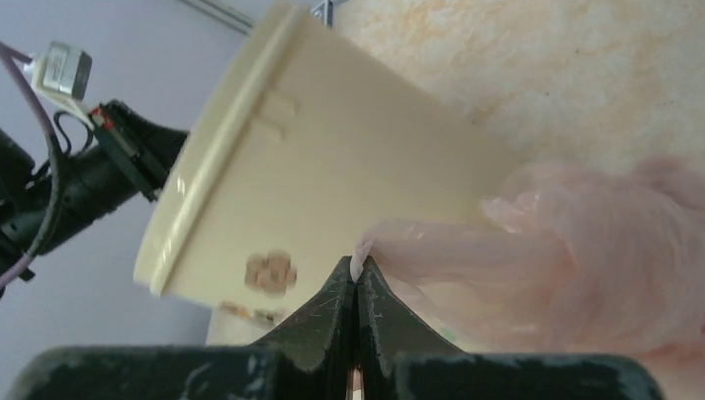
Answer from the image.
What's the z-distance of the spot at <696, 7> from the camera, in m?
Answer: 0.337 m
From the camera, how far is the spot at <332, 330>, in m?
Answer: 0.083 m
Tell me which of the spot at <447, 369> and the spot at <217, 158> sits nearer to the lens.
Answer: the spot at <447, 369>
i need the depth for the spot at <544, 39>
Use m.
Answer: 0.436 m
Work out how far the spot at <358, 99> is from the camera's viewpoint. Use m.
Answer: 0.246 m
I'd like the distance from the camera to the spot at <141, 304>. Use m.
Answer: 0.825 m
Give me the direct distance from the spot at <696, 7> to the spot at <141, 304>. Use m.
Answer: 0.912 m
